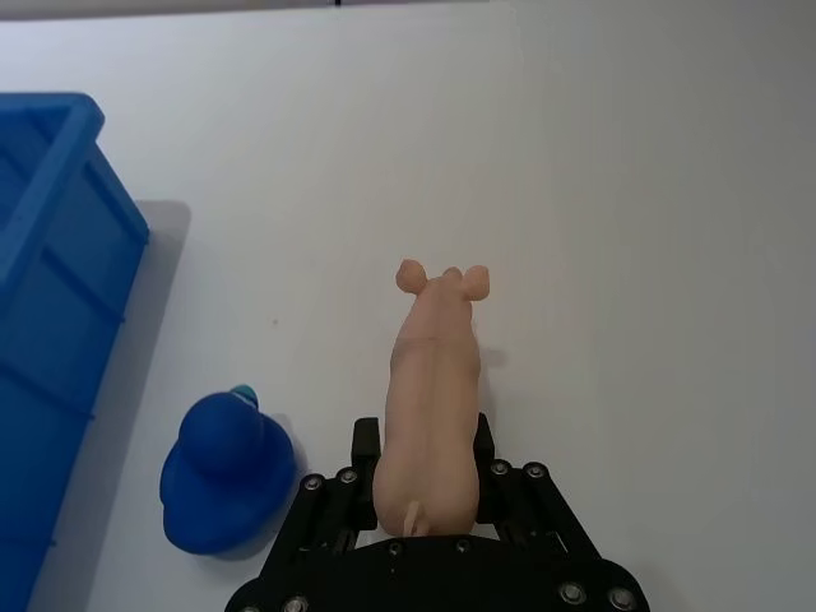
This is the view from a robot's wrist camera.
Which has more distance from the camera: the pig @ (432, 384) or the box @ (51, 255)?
the box

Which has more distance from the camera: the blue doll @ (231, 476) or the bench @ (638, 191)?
the bench

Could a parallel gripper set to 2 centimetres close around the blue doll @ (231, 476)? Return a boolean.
false

